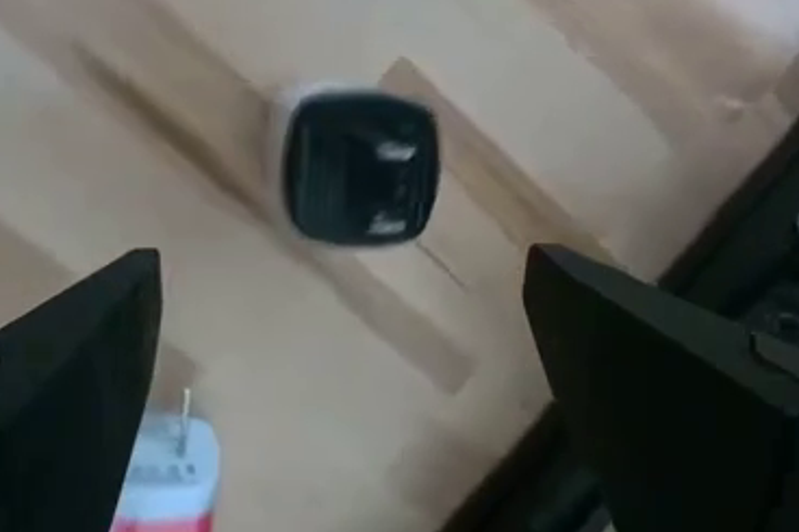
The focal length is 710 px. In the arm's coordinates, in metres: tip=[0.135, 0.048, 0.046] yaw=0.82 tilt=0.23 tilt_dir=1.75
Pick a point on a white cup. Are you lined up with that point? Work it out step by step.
White cup: pixel (354, 166)
Spot straight below the gripper: (332, 239)
Error right in the picture: about 0.003 m
Error up in the picture: about 0.014 m
Picture right, in the arm's axes = (cos(yaw), sin(yaw)) = (cos(0.82), sin(0.82)) = (0.682, 0.731)
Picture up, in the arm's axes = (-sin(yaw), cos(yaw)) = (-0.731, 0.682)
Move = error right * picture right + error up * picture up = 0.003 * (0.682, 0.731) + 0.014 * (-0.731, 0.682) = (-0.008, 0.012) m
New position = tip + move = (0.135, 0.048) + (-0.008, 0.012) = (0.127, 0.060) m
Length of the move = sqrt((-0.008)^2 + 0.012^2) = 0.014 m
Lined up (within 0.02 m)? 0.014 < 0.02, so yes
